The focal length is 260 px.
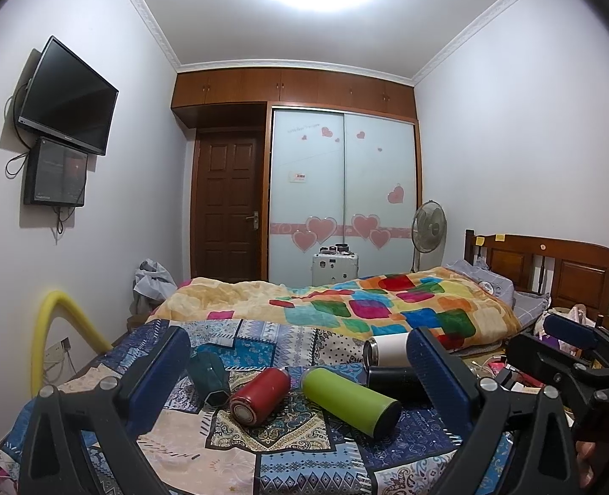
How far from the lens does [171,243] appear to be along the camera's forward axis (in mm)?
2481

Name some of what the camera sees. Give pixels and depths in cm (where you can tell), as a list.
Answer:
- yellow foam tube (42, 319)
- colourful blanket (374, 307): 100.7 cm
- patchwork cloth (230, 468): 22.3 cm

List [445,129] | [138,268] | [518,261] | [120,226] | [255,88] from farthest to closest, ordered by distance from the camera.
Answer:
[255,88] → [445,129] → [138,268] → [120,226] → [518,261]

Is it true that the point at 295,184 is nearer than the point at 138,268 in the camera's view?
No

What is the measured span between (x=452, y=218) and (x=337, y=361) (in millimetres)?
1762

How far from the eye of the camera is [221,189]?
284.2 centimetres

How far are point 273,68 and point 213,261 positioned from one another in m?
2.225

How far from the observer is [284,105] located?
220.6 centimetres

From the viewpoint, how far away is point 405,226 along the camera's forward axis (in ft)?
7.976

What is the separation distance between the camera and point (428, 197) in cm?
230.7

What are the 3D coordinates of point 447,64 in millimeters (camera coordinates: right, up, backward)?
(1271, 1618, -1606)

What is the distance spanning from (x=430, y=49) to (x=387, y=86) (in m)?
0.699

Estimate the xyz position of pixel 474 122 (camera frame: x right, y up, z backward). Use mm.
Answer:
(1273, 939, -1473)

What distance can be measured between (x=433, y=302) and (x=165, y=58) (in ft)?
9.211

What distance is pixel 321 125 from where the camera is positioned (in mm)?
2300

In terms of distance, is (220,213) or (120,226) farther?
(220,213)

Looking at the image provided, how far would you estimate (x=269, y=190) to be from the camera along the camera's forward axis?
91.24 inches

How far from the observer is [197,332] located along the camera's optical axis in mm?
722
